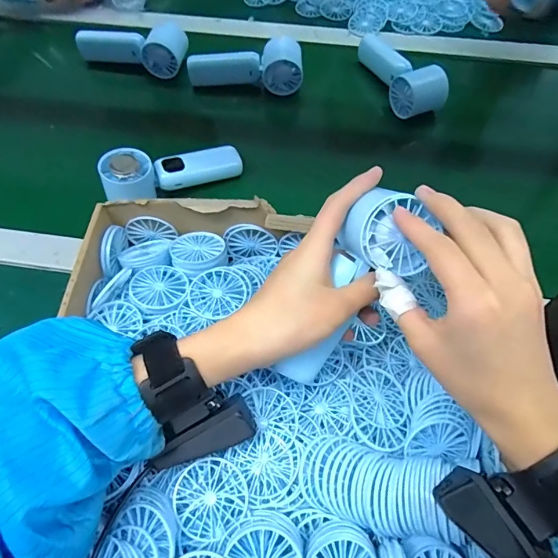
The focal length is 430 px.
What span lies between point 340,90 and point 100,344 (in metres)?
0.520

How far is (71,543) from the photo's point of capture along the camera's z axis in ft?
0.775

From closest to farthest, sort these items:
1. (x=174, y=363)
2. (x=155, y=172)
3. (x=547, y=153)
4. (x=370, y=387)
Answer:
(x=174, y=363) < (x=370, y=387) < (x=155, y=172) < (x=547, y=153)

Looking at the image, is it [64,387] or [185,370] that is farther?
[185,370]

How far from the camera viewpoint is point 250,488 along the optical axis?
29.7 centimetres

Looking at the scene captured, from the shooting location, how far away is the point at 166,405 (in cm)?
25.6

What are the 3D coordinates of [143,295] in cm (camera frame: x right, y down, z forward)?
(-11.9, 1.4, 37.2)

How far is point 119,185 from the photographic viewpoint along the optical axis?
45.1 centimetres

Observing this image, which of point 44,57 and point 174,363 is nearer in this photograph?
point 174,363

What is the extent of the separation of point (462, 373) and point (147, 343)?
7.33 inches

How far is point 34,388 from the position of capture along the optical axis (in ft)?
0.725

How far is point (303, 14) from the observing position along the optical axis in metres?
0.691

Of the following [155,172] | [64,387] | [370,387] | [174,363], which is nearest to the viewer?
[64,387]

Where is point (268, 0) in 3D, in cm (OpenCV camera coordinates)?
(-1.8, -46.2, 70.4)

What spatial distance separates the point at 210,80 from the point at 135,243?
0.980ft

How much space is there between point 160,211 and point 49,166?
0.516m

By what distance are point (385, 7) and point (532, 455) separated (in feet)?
2.248

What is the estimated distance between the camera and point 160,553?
0.264m

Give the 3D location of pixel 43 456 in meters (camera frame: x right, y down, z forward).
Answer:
(-0.125, 0.094, 0.226)

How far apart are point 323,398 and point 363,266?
11.6 centimetres

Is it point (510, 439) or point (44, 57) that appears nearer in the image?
point (510, 439)

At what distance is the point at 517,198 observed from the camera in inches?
29.40

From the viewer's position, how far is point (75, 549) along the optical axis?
0.239m
